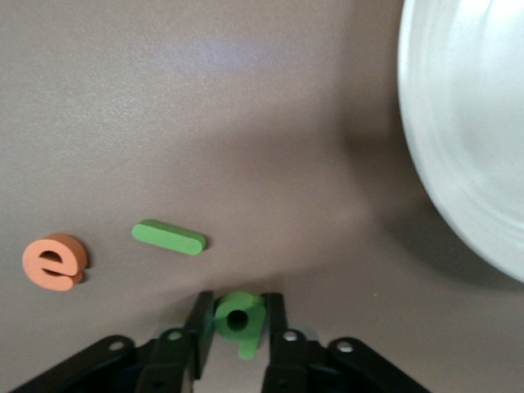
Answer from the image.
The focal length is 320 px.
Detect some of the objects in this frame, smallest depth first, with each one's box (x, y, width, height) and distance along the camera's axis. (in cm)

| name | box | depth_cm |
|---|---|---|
| white plate | [399, 0, 125, 282] | 12.6 |
| green foam stick | [132, 219, 74, 36] | 14.2 |
| green foam stick | [215, 291, 51, 68] | 15.6 |

